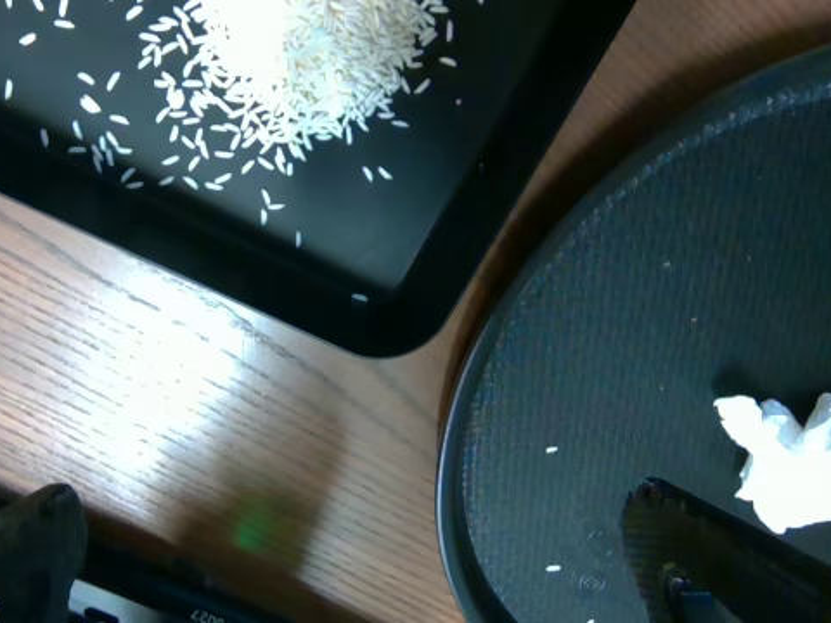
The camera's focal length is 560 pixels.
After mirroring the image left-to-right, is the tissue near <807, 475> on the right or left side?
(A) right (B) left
B
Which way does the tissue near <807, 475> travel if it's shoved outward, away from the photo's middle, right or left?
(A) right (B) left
A
